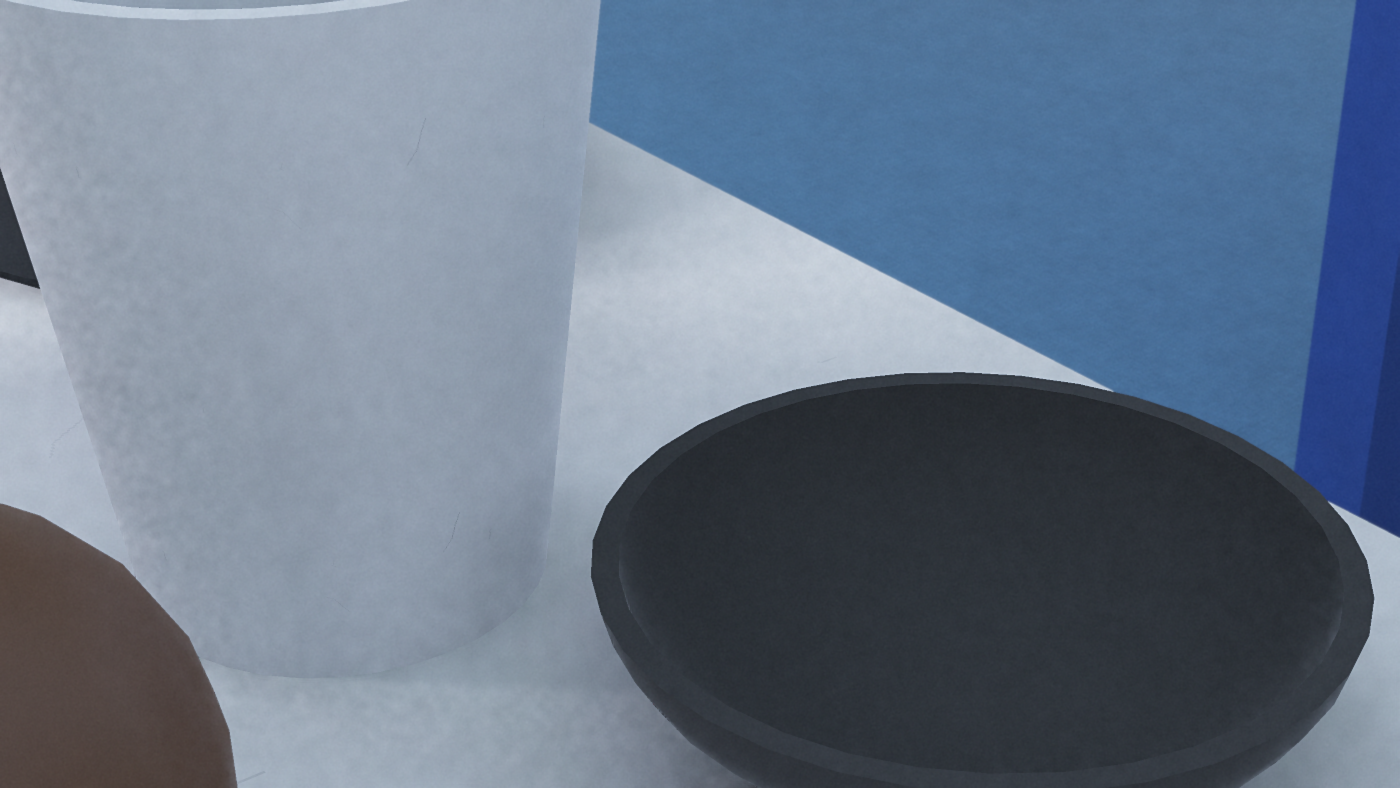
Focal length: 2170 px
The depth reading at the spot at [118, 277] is 8.8 inches.
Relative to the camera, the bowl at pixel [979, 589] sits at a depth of 10.2 inches.
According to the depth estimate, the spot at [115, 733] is 6.7 inches from the camera.
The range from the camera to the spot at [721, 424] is 10.3 inches.
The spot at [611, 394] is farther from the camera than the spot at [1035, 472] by 1.7 inches.
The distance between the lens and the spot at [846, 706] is 9.4 inches.
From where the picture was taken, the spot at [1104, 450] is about 10.5 inches away.
